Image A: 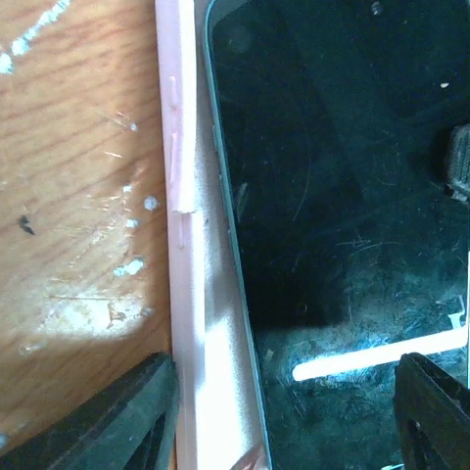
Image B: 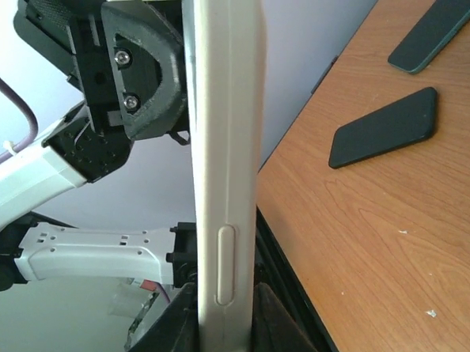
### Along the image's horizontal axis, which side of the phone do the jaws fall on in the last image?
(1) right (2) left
2

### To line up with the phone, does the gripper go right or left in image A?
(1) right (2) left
1

